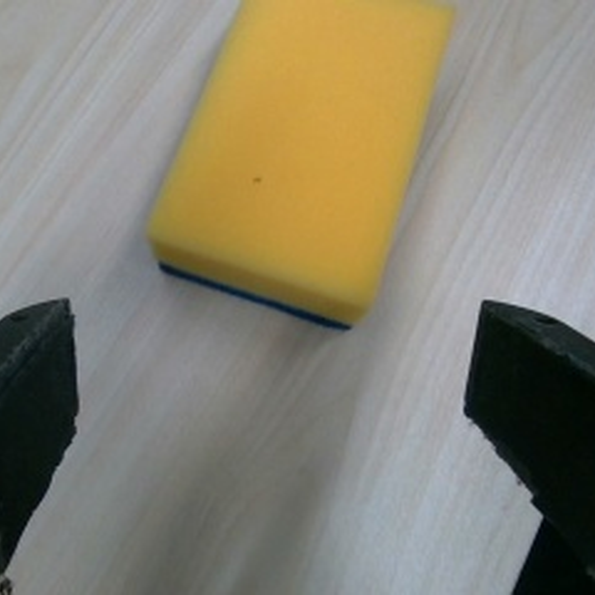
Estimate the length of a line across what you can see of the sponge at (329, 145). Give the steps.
Physical size ≈ 6.7 cm
Edge pixels: (199, 103), (409, 171)
Size in the image = √((409 - 199)² + (171 - 103)²) = 221 px
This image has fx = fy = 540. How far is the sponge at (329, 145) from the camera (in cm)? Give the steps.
Distance = focal length · physical size / size in the image = 540 · 6.7 / 221 = 16.4 cm
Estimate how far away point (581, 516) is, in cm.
7.2
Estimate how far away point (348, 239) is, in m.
0.154
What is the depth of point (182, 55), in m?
0.212
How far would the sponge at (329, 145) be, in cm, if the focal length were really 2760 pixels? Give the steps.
Distance = focal length · physical size / size in the image = 2760 · 6.7 / 221 = 83.7 cm
